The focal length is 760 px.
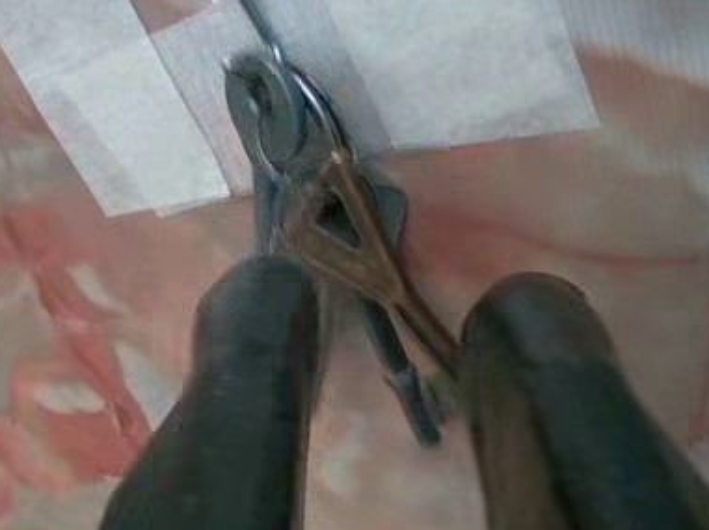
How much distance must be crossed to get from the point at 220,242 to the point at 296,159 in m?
0.037

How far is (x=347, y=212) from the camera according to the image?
153 mm

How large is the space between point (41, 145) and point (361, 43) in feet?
0.278

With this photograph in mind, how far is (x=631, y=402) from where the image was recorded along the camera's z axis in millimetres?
79

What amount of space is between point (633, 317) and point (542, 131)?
0.043 m

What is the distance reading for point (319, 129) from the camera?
14.2 centimetres

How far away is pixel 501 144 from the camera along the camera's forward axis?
13.8 centimetres

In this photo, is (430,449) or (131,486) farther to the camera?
(430,449)

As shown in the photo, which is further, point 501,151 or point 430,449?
point 430,449

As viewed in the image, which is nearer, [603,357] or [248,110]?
[603,357]

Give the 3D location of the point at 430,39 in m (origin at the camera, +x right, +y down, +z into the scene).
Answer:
(0.013, -0.039, 0.132)

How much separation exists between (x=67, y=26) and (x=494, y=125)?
89 mm

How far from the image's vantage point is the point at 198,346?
0.091m

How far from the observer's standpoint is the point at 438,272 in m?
0.158

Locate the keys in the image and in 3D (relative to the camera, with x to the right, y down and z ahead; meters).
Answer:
[343,235], at (-0.002, -0.006, 0.154)

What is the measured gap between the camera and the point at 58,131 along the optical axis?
0.563ft

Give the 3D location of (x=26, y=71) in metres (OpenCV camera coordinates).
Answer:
(-0.072, -0.042, 0.165)

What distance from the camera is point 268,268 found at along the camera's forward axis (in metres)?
0.111
